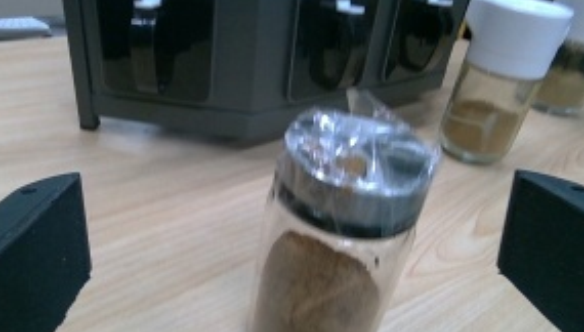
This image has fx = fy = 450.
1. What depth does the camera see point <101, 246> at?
Around 9.7 inches
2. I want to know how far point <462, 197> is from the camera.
Around 14.5 inches
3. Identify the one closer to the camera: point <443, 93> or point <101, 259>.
Point <101, 259>
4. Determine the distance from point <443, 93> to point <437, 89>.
Around 2.0 inches
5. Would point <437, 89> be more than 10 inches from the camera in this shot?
Yes
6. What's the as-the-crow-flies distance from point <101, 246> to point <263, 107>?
Around 6.9 inches
